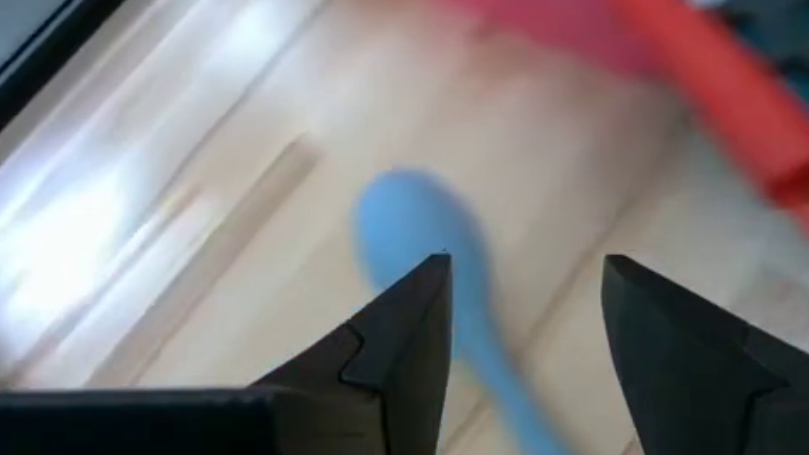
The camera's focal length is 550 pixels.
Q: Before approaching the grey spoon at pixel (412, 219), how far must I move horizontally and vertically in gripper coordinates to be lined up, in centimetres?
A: left 4.1 and down 5.0
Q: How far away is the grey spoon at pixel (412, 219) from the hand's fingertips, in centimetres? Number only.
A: 15.5
